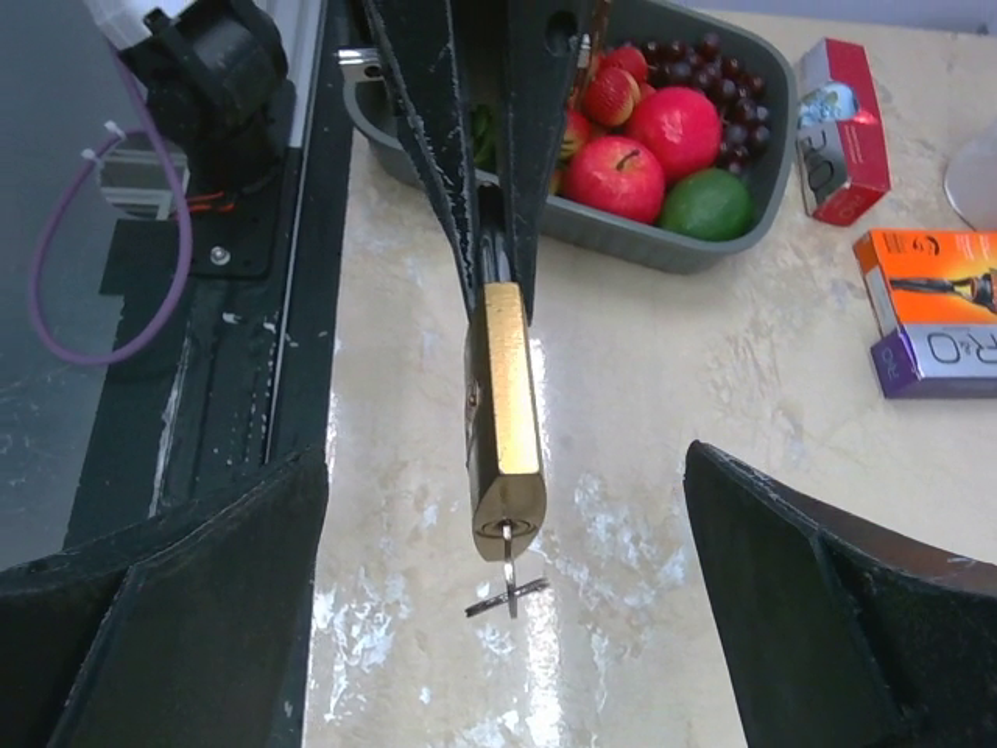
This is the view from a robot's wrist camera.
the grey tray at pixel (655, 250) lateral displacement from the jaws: 4.4 inches to the right
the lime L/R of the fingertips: right
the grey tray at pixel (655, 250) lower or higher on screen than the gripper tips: higher
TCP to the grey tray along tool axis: 11.6 inches
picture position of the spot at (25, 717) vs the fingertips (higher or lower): lower
